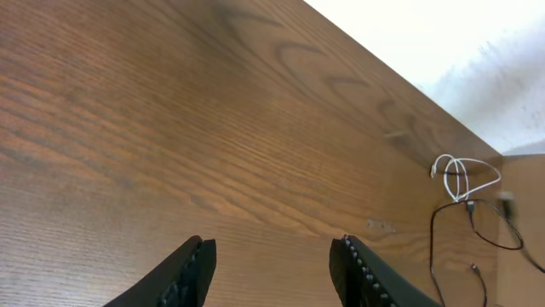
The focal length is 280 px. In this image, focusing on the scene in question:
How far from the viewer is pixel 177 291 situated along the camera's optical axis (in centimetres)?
6.2

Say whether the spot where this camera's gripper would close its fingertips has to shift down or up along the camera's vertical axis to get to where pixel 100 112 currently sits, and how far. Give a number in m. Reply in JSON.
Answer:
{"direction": "up", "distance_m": 0.076}

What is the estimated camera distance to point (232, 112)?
363mm

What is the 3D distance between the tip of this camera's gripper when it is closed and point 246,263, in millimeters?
286

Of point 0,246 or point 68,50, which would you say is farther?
point 68,50

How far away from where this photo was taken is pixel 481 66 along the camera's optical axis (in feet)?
1.613

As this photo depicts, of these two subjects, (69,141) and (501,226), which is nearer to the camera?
(69,141)

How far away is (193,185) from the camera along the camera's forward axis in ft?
1.080

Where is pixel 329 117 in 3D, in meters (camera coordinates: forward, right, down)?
(0.452, 0.089, -0.059)

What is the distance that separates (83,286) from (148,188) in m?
0.109

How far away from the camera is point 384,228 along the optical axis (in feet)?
1.658

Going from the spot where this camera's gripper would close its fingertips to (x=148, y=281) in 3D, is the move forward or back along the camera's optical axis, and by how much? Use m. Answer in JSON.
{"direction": "back", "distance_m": 0.032}

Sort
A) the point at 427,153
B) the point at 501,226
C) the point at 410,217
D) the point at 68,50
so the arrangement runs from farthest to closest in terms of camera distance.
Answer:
the point at 501,226, the point at 427,153, the point at 410,217, the point at 68,50

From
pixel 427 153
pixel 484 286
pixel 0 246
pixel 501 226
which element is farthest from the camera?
pixel 501 226

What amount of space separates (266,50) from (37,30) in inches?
10.06

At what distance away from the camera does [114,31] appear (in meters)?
0.296

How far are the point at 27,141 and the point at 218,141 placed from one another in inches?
7.26

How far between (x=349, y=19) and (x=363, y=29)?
0.106 feet

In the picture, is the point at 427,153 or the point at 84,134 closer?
the point at 84,134

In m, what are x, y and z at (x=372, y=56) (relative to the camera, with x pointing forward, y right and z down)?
(0.523, 0.186, -0.184)

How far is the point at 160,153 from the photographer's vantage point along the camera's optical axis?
0.312 meters

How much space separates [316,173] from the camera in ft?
1.411

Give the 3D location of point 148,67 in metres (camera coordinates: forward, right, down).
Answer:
(0.311, -0.143, -0.097)

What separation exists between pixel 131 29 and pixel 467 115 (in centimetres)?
70.9

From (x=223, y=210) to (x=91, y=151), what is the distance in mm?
157

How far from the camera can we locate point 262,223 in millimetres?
374

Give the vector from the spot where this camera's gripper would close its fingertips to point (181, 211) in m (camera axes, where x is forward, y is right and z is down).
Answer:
(0.224, -0.106, 0.033)
